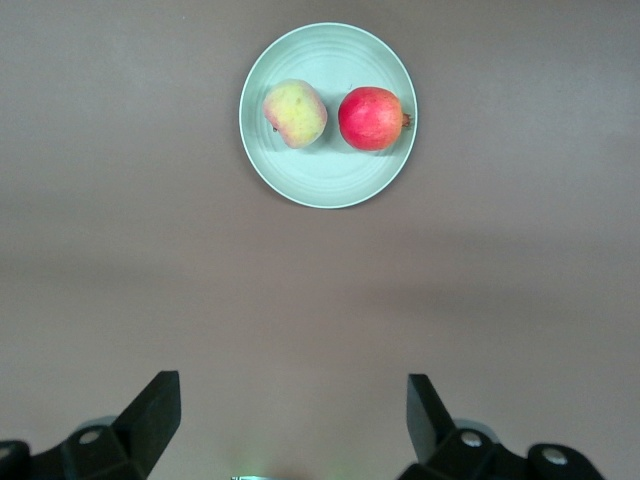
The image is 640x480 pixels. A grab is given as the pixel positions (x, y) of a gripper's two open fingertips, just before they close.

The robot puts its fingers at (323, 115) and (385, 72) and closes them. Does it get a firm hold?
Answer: No

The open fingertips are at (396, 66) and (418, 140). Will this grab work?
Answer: No

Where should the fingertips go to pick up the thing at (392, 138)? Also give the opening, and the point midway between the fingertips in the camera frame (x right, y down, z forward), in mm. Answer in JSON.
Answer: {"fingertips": [[356, 82], [381, 154]], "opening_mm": 90, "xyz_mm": [57, -149, 472]}

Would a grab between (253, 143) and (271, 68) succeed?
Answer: No

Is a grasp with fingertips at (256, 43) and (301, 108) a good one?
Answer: No

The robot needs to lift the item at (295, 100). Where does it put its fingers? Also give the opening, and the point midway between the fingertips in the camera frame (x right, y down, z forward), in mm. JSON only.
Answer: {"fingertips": [[272, 140], [321, 85]], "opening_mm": 89, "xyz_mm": [-32, -156, 470]}

